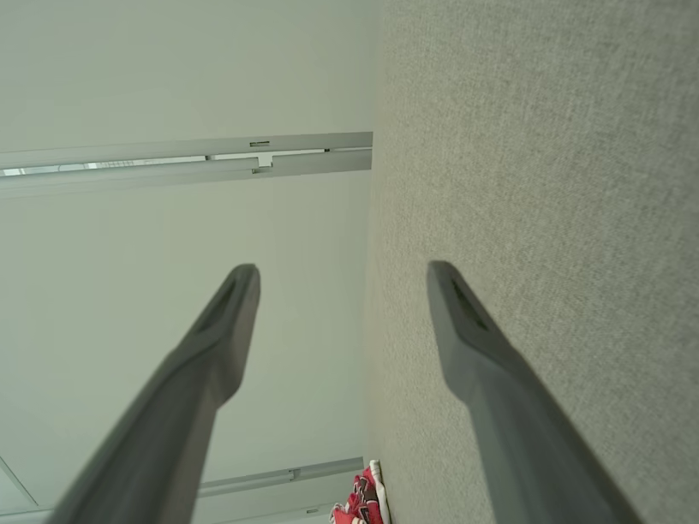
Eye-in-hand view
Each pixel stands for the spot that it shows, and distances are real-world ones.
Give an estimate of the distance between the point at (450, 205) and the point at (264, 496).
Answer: 131.0 cm
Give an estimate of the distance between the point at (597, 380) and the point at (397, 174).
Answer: 21.9 cm
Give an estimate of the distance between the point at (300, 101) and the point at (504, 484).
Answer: 74.0 cm
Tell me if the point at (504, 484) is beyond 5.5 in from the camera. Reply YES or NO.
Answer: NO
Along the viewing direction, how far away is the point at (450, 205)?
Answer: 24.8 cm
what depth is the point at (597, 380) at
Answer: 15.9 cm
